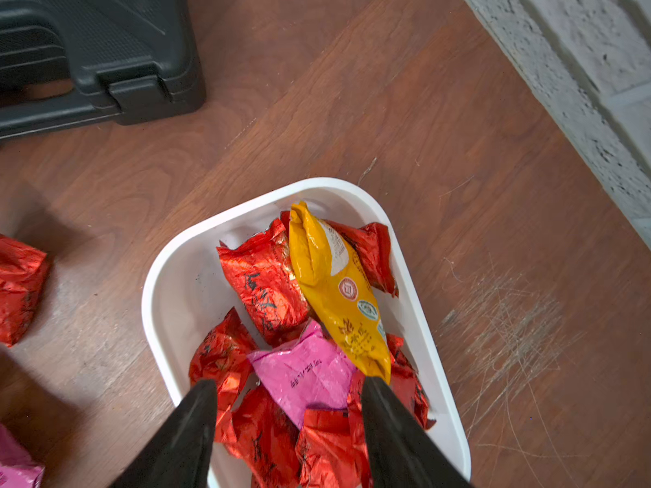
Operator: From where this photo was taken, how far away is the point at (x=221, y=177)? Reply in plain English.
Robot: The distance from the camera to the point at (x=221, y=177) is 0.219m.
Operator: In this picture, how far from the camera is the tea bags at (x=264, y=279)? Reply in plain English.
Robot: The tea bags at (x=264, y=279) appear at a camera distance of 0.192m.
Operator: Any idea how far the yellow sachet at (x=339, y=291) is from the tea bags at (x=264, y=279)? Reply in plain English.
Robot: The real-world distance between the yellow sachet at (x=339, y=291) and the tea bags at (x=264, y=279) is approximately 0.055m.
Operator: How far away from the viewer does the point at (x=20, y=185) sit? Reply in plain English.
Robot: The distance from the camera to the point at (x=20, y=185) comes out to 0.181m.
Operator: Quick check: how far is the point at (x=221, y=177) from the point at (x=427, y=245)? Reply in plain English.
Robot: Measured point to point, the point at (x=221, y=177) and the point at (x=427, y=245) are 0.197m apart.
Operator: From the camera's point of view, is the yellow sachet at (x=339, y=291) more than 0.09m away? Reply YES or NO.
Robot: YES
Operator: How far is the point at (x=280, y=342) away from the point at (x=204, y=206)? Reply in plain English.
Robot: From the point at (x=280, y=342) to the point at (x=204, y=206) it is 0.120m.
Operator: Looking at this photo, is the point at (x=595, y=448) or the point at (x=204, y=206) farther from where the picture was taken? Reply in plain English.
Robot: Of the point at (x=595, y=448) and the point at (x=204, y=206), the one with the larger depth is the point at (x=595, y=448).
